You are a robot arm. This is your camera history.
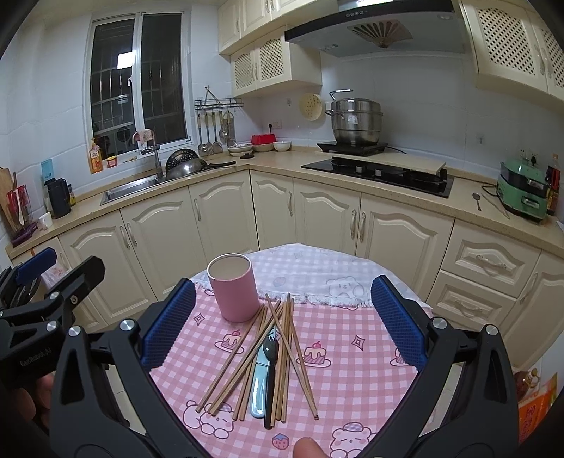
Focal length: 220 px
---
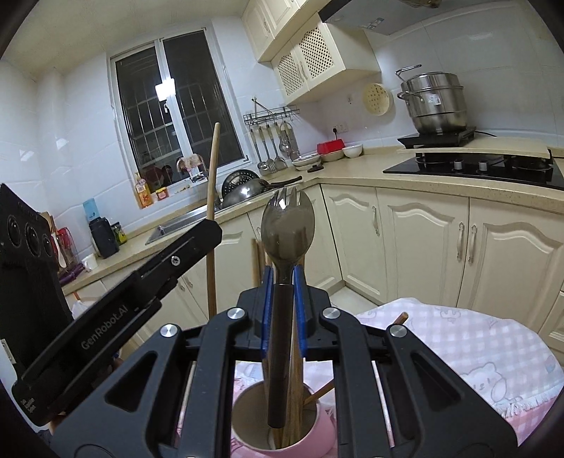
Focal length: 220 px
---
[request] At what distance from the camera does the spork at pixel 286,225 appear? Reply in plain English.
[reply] It's roughly 12.7 centimetres from the lens.
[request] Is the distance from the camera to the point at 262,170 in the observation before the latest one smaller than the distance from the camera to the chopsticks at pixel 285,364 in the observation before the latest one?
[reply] no
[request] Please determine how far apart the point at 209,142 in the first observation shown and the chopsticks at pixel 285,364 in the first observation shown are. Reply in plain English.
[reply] My estimate is 180.5 centimetres.
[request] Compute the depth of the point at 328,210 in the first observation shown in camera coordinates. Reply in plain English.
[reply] About 103.9 centimetres.
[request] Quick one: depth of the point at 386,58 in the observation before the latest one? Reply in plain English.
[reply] Estimated at 96.7 centimetres.
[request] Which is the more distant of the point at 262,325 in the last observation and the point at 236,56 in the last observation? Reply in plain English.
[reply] The point at 236,56 in the last observation is further away.
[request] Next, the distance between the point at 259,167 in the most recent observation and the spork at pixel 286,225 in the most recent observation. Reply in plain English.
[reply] It's about 152.9 centimetres.
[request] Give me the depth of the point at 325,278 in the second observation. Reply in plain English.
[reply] The depth is 132.7 centimetres.
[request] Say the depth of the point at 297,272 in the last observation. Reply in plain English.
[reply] Its depth is about 11.4 centimetres.
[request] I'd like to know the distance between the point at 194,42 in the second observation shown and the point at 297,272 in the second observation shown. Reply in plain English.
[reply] Close to 204.3 centimetres.
